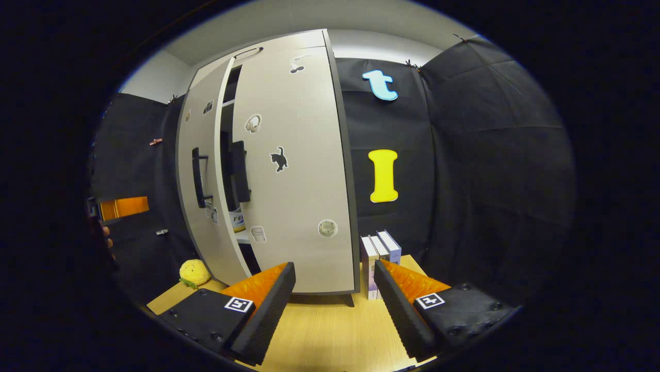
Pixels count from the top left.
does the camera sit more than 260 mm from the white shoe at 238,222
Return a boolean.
true
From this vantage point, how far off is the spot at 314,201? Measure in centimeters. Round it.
The camera is 35 cm from the spot at 314,201.
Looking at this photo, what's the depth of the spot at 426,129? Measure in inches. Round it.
It's roughly 31 in from the lens.
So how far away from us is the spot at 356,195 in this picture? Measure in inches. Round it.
The camera is 32 in from the spot at 356,195.
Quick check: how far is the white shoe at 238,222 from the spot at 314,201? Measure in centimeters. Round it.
That's roughly 28 cm.
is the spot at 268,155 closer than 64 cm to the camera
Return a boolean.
true
